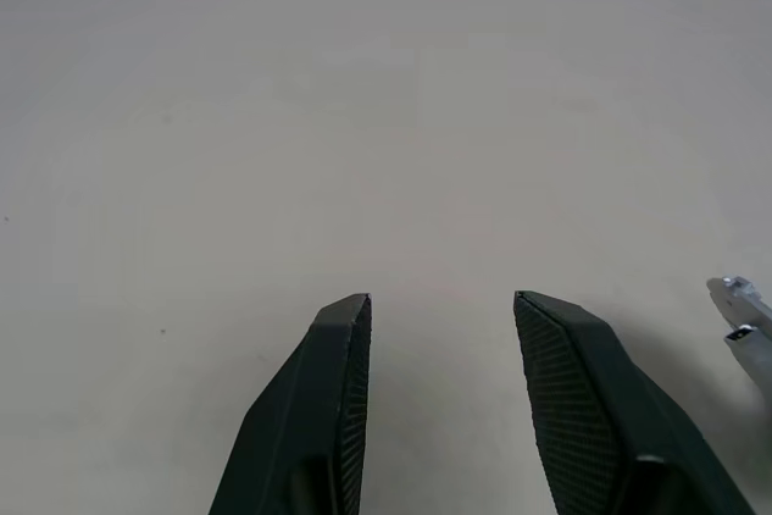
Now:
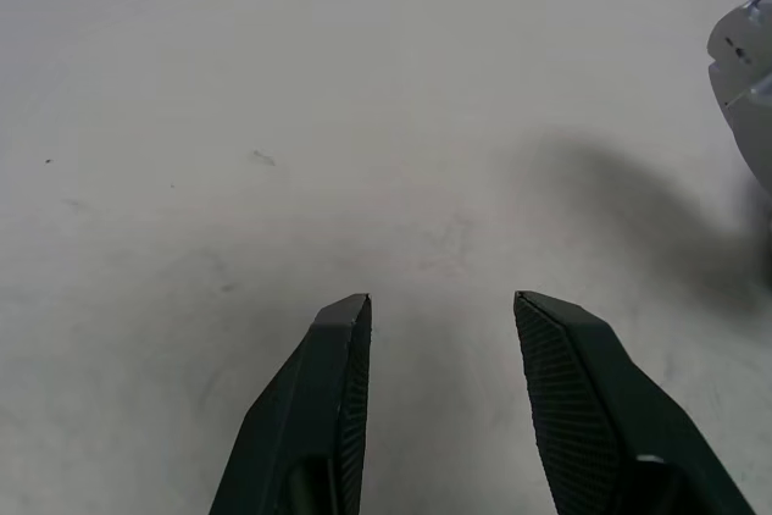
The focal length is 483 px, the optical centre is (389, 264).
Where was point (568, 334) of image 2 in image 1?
on the gripper
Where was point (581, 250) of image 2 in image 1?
hidden
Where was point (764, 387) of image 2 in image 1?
out of view
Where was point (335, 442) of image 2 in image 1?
on the gripper
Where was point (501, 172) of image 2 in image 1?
hidden
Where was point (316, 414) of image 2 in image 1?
on the gripper
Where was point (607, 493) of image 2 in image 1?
on the gripper
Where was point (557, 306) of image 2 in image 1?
on the gripper
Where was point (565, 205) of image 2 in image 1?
hidden
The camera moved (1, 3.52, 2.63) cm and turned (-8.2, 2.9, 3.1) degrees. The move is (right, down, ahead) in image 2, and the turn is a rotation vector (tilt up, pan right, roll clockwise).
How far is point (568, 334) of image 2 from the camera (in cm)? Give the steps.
Match in image 1: it moves with the camera, so can't triangulate
Estimated depth ≈ 7.5 cm
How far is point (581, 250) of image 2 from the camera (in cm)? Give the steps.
Match in image 1: hidden, so can't triangulate
Estimated depth ≈ 16.3 cm
